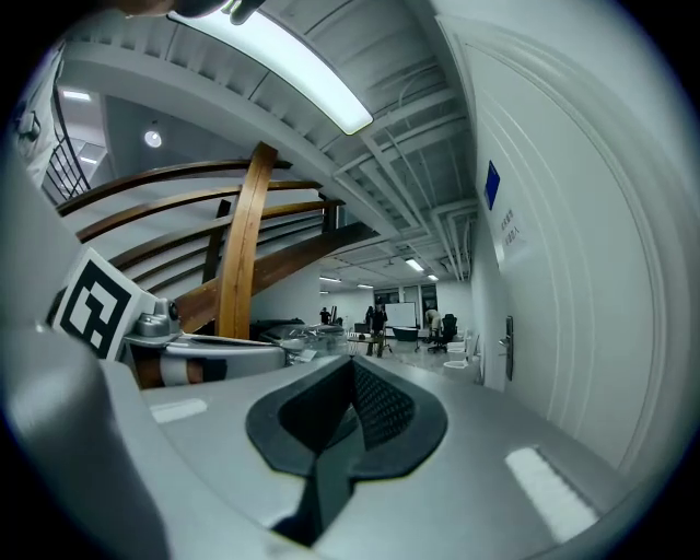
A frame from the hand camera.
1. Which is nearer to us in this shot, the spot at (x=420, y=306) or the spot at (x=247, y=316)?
the spot at (x=247, y=316)
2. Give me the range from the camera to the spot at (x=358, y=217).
It's about 1.91 meters away.
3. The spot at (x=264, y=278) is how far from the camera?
0.95 meters, roughly.
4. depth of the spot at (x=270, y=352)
It's roughly 0.12 meters from the lens.
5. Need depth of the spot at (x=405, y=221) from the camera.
2.24 meters.
